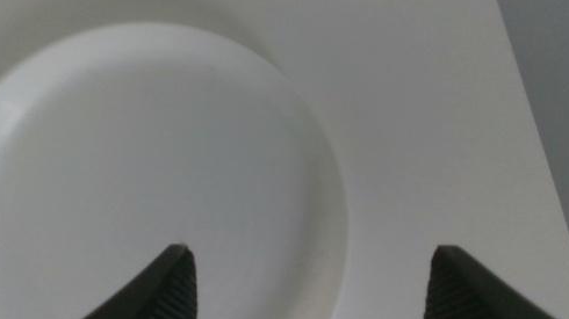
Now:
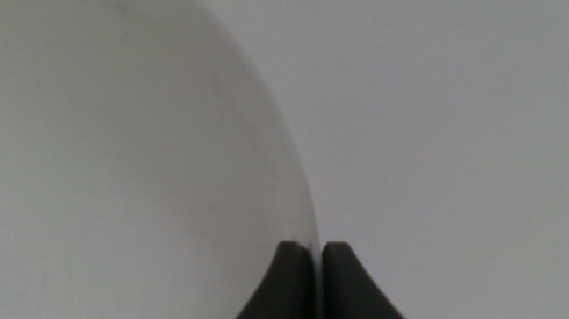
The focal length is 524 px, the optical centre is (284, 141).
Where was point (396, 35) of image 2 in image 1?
[372, 69]
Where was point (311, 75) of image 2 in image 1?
[317, 95]
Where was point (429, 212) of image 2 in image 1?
[395, 184]
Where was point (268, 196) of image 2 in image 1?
[291, 172]
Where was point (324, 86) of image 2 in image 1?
[326, 102]
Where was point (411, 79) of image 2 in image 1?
[383, 97]
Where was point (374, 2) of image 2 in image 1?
[358, 48]
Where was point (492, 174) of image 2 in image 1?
[436, 159]
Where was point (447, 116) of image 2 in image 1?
[406, 121]
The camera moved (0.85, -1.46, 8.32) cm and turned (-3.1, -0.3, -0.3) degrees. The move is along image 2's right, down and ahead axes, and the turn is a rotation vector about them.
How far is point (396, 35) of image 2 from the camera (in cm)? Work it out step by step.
In image 1: (372, 69)
Lens distortion: small
With the camera's turn undone = (372, 69) rotated by (3.1, 0.3, 0.3) degrees = (376, 40)
Shift in x = 376 − 396 = -20 px
Pixels from centre = 376 − 284 = 92 px
Depth = (focal length × move right − pixels from centre × move ahead) ÷ shift = (524 × 0.85 − 92 × 8.32) ÷ (-20) = (445.4 − 765.44) ÷ (-20) = -320.04 ÷ (-20) = 16.0 cm
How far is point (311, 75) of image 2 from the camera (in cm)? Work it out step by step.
In image 1: (317, 95)
Lens distortion: small
With the camera's turn undone = (317, 95) rotated by (3.1, 0.3, 0.3) degrees = (320, 66)
Shift in x = 320 − 311 = 9 px, too small to triangulate
Estimated depth ≈ 16.1 cm
